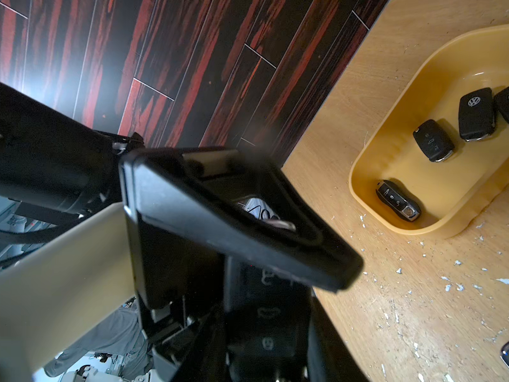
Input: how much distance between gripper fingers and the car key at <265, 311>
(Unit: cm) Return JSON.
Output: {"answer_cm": 2.0}
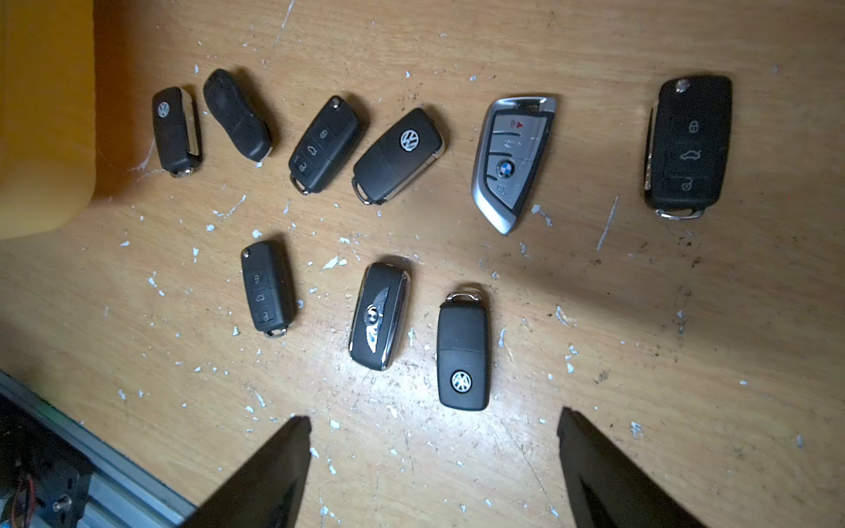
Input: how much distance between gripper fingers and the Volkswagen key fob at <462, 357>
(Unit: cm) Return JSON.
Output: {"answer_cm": 8.8}
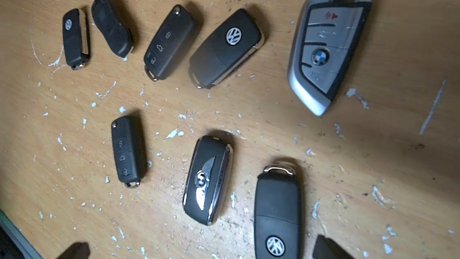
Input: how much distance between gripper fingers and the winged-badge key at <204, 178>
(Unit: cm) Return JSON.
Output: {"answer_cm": 9.7}
